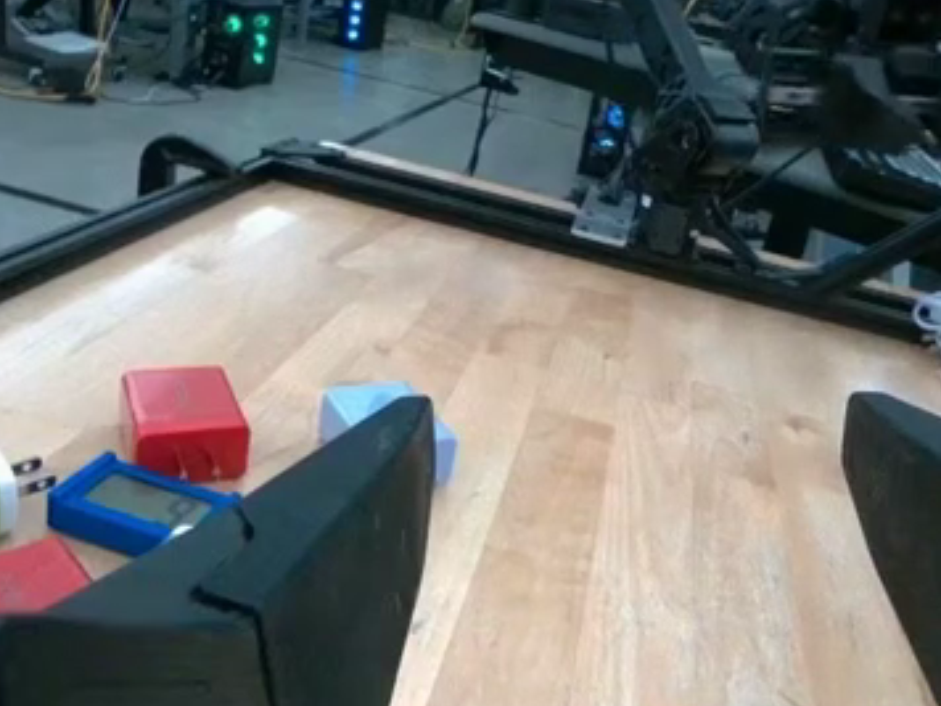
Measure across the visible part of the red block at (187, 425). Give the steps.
True size: about 5.1 cm
Edge pixels: (122, 425), (247, 425)
Size in pixels = 247 - 122 = 125 px
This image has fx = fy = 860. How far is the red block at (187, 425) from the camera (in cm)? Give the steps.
Depth = focal length * true size / size in pixels = 860 * 5.1 / 125 = 35.1 cm
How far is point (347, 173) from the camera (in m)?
0.795
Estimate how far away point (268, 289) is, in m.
0.569
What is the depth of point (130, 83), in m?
4.272
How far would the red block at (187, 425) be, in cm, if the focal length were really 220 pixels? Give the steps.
Depth = focal length * true size / size in pixels = 220 * 5.1 / 125 = 9.0 cm
